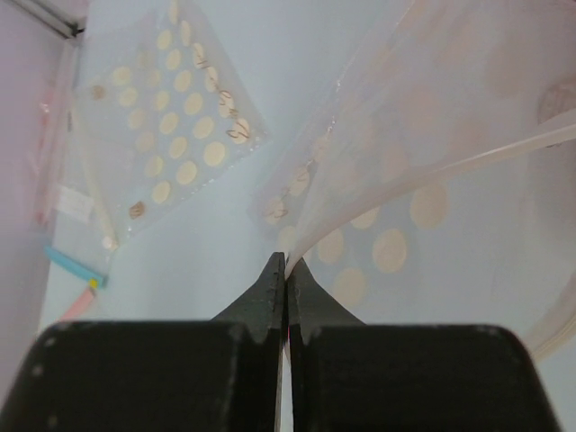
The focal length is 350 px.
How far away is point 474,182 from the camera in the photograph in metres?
0.285

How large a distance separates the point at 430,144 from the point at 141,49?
0.422 m

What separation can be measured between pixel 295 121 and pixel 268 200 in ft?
0.296

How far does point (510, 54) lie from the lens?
0.282 m

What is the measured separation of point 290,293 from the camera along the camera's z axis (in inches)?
3.86

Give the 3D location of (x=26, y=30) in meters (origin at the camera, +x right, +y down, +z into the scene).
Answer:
(-0.405, -0.282, 0.543)

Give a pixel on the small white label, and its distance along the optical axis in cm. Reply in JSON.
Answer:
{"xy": [75, 203], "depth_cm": 48.3}

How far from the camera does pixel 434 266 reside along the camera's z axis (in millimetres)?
292

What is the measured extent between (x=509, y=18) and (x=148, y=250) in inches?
16.95

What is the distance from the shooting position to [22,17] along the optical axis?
53.9 centimetres

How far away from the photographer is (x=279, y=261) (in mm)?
131

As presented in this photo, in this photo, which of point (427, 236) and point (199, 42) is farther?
point (199, 42)

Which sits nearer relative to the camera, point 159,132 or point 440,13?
point 440,13

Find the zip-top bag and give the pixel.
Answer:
(396, 180)

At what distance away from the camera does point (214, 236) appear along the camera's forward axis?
1.274ft

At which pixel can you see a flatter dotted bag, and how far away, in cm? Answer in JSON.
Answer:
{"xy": [171, 117], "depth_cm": 44.9}

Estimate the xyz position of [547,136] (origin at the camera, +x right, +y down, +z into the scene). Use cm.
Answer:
(20.2, -5.8, 26.6)

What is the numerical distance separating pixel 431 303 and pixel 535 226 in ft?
0.325

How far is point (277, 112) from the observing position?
1.273ft

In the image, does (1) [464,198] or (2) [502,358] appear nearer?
(2) [502,358]
